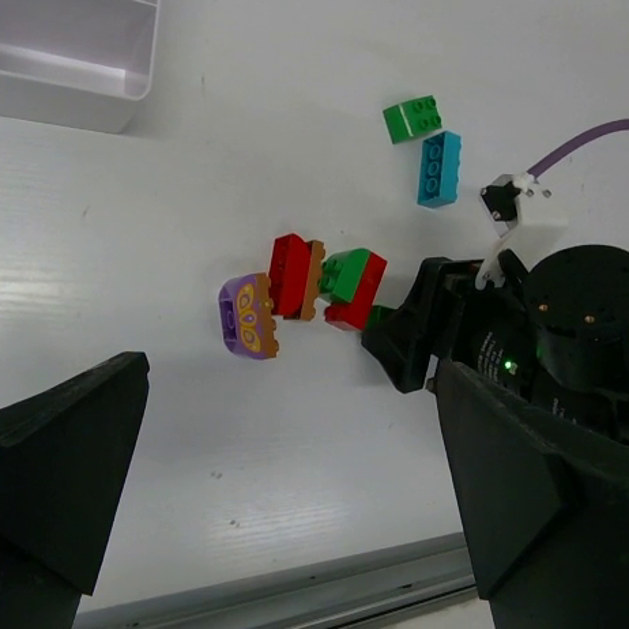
Input: Splitting the photo into two halves along a vertical line through the gripper, is the green brick @ x=414, y=117 found in the left or right part?
Output: Right.
Input: Suppose the green brick @ x=414, y=117 and the red brick @ x=292, y=274 swapped positions. From the camera's view, which side of the red brick @ x=292, y=274 would the green brick @ x=414, y=117 sit on, right or left?
Output: Left.
Input: To put the teal brick @ x=439, y=168 on the opposite side of the red brick @ x=292, y=274 in the camera's view, should it be moved right or left?
Output: Left.
